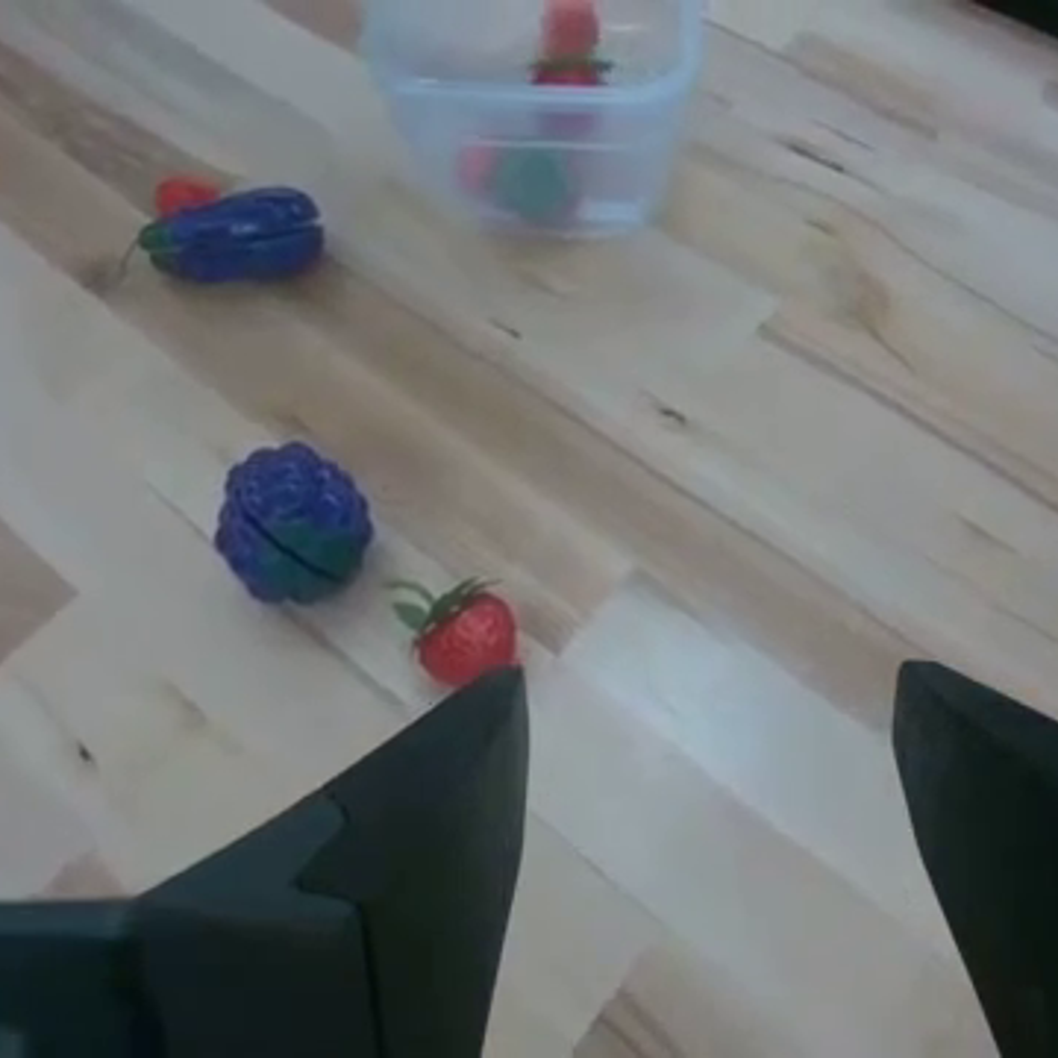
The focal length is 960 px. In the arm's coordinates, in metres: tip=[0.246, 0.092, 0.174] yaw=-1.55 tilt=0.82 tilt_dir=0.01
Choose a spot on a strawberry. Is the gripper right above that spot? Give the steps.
Strawberry: pixel (459, 621)
Going straight down, the gripper lands at: (651, 889)
Gap right in the image: about -0.060 m
Gap up in the image: about 0.076 m
Image right, in the arm's axes = (cos(yaw), sin(yaw)) = (cos(-1.55), sin(-1.55)) = (0.021, -1.000)
Image up, in the arm's axes = (-sin(yaw), cos(yaw)) = (1.000, 0.021)
Move = gap right * image right + gap up * image up = -0.060 * (0.021, -1.000) + 0.076 * (1.000, 0.021) = (0.075, 0.062) m
New position = tip + move = (0.246, 0.092) + (0.075, 0.062) = (0.321, 0.154) m
Distance to move = sqrt(0.075^2 + 0.062^2) = 0.097 m
Lined up (within 0.02 m)? 0.097 >= 0.02, so no
